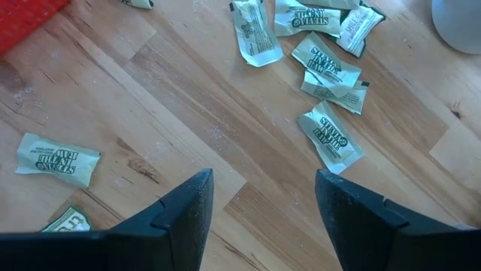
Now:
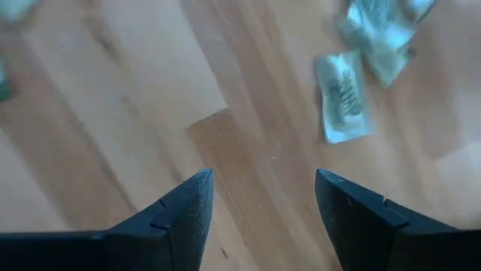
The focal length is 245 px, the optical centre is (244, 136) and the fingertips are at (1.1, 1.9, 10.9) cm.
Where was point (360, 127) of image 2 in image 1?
[353, 153]
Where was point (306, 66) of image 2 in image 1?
[291, 127]
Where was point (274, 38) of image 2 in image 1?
[260, 118]
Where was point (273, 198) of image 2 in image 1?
[310, 235]
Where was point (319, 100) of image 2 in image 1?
[313, 147]
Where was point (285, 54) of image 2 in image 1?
[272, 124]
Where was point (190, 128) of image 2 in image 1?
[227, 207]
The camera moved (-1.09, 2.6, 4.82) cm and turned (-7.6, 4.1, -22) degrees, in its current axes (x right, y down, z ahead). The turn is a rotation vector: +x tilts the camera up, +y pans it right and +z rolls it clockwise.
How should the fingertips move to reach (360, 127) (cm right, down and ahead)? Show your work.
Same point in image 1: (353, 153)
Lens distortion: small
With the camera's turn undone = (353, 153) rotated by (7.6, -4.1, 22) degrees = (324, 156)
Shift in x = 324 - 360 = -36 px
Pixels from centre = 324 - 244 = 80 px
Depth = (focal length · move right - pixels from centre · move ahead) / shift = (245 · (-1.09) - 80 · 4.82) / (-36) = (-267.05 - 385.6) / (-36) = -652.65 / (-36) = 18.1 cm
Right of the camera = (x - centre x) · depth / focal length = (360 - 244) · 18.1 / 245 = 8.6 cm
Down from the camera = (y - centre y) · depth / focal length = (127 - 136) · 18.1 / 245 = -0.7 cm
From the fingertips = (right, down, depth) - fingertips = (8.6, -0.7, 18.1) - (1.1, 1.9, 10.9) = (7.5, -2.6, 7.2) cm
If I closed now, would that point be between the fingertips? no
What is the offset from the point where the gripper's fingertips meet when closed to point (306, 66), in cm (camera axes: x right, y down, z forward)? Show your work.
Same point in image 1: (291, 127)
Lens distortion: small
With the camera's turn undone = (291, 127) rotated by (7.6, -4.1, 22) degrees = (280, 110)
Shift in y = 110 - 66 = 44 px
Pixels from centre = 110 - 136 = -26 px
Depth = (focal length · move down - pixels from centre · move ahead) / shift = (245 · 2.6 - (-26) · 4.82) / 44 = (637 - (-125.32)) / 44 = 762.32 / 44 = 17.3 cm
Right of the camera = (x - centre x) · depth / focal length = (306 - 244) · 17.3 / 245 = 4.4 cm
Down from the camera = (y - centre y) · depth / focal length = (66 - 136) · 17.3 / 245 = -4.9 cm
From the fingertips = (right, down, depth) - fingertips = (4.4, -4.9, 17.3) - (1.1, 1.9, 10.9) = (3.3, -6.8, 6.4) cm
If I closed now, would that point be between the fingertips? no
